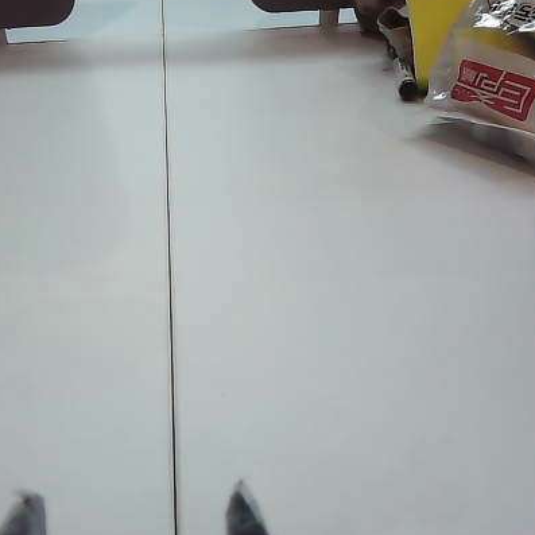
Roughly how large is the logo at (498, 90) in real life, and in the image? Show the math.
Real span ≈ 5.8 cm
Edges: (458, 77), (533, 102)
Span in the image = √((533 − 458)² + (102 − 77)²) = 79 px
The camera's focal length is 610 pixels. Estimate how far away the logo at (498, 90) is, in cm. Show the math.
Depth = focal length × real span ÷ span in the image = 610 × 5.8 ÷ 79 = 44.8 cm
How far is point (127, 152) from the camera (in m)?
0.48
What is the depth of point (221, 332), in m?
0.30
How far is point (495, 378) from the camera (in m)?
0.27
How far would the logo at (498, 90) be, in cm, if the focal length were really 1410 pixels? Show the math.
Depth = focal length × real span ÷ span in the image = 1410 × 5.8 ÷ 79 = 103.5 cm
